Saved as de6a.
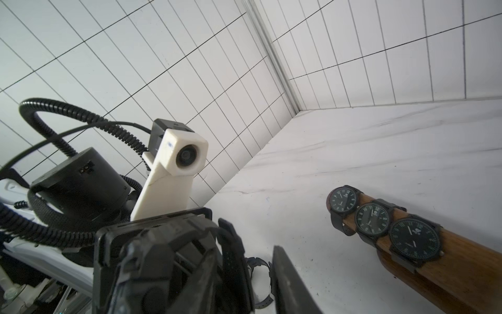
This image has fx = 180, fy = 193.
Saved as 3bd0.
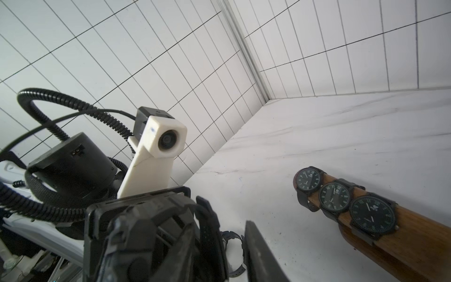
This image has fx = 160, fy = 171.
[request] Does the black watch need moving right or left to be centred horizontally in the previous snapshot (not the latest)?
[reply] left
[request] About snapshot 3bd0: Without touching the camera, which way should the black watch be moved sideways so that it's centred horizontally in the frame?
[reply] left
